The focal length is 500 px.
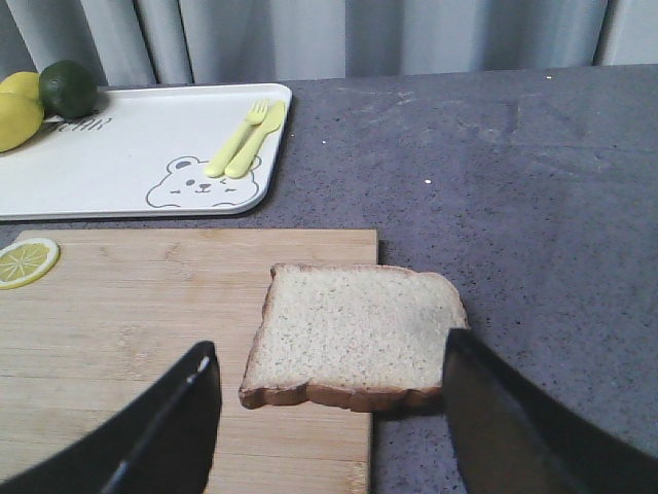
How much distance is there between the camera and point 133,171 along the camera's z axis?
0.553 m

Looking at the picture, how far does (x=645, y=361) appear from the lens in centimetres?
33.0

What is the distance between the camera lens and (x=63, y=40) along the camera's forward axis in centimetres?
72.7

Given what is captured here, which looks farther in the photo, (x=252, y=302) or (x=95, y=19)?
(x=95, y=19)

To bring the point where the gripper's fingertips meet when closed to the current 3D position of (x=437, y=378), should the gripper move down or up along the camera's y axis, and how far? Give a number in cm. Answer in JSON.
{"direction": "down", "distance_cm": 5.2}

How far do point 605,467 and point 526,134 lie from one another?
1.761ft

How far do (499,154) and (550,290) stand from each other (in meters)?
0.188

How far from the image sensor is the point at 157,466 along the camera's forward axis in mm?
75

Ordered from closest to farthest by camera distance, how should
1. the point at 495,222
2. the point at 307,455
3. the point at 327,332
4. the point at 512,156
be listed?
the point at 307,455 < the point at 327,332 < the point at 495,222 < the point at 512,156

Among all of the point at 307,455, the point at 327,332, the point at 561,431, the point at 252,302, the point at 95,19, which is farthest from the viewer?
the point at 95,19

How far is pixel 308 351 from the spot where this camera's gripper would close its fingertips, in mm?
209

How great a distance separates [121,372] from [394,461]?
187 mm

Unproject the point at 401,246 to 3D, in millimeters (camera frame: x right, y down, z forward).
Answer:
(65, 10, 434)

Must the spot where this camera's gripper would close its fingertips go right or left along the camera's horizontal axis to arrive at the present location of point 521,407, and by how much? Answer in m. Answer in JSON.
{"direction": "right", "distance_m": 0.028}

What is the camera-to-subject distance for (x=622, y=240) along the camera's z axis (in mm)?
414

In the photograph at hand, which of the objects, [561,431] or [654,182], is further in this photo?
[654,182]

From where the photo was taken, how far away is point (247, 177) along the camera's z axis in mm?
525

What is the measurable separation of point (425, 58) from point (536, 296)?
445 millimetres

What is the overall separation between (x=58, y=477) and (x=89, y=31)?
0.798 metres

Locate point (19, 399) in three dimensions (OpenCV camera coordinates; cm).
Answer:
(-19.9, 10.7, 33.1)

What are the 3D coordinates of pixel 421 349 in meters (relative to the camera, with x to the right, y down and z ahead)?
(0.059, 0.071, 0.315)

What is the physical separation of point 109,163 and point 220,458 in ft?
1.289

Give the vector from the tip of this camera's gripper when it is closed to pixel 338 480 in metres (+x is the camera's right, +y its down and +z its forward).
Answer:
(0.004, 0.100, 0.159)

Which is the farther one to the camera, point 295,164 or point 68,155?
point 68,155

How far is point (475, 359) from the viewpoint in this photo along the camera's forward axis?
9.6cm

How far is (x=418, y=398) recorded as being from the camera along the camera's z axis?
29.9 cm

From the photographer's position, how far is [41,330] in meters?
0.373
